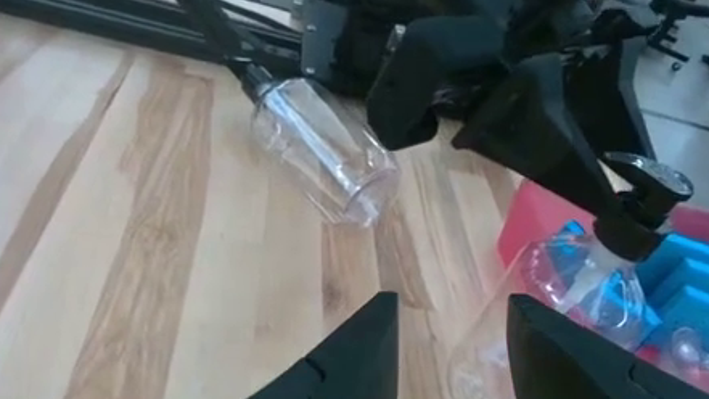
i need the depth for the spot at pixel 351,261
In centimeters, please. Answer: 40.2 centimeters
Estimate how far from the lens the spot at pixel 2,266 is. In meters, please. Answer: 0.324 meters
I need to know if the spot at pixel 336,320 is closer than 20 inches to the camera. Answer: Yes
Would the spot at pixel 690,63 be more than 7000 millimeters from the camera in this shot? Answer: No
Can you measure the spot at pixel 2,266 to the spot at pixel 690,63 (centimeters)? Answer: 534.5 centimeters
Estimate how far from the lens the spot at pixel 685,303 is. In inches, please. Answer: 14.9 inches
